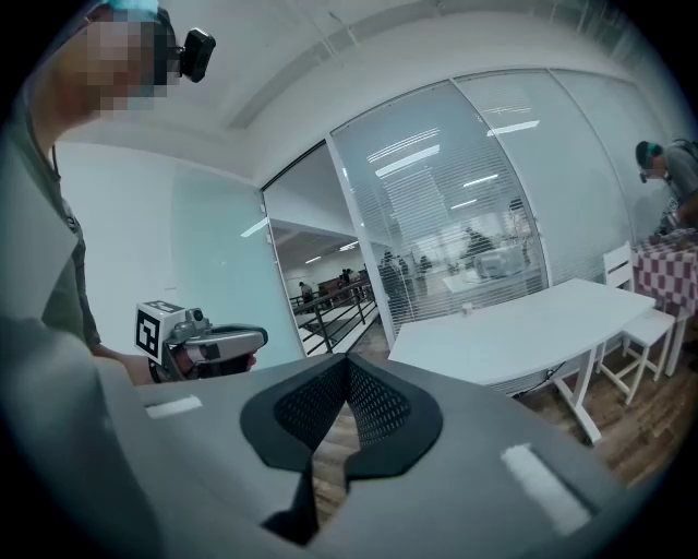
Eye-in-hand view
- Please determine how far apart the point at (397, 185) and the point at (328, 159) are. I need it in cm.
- around 83 cm
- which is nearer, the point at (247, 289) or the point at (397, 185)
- the point at (397, 185)
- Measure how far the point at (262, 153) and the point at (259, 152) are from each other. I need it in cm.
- around 7 cm
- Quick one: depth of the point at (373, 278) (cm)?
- around 110 cm
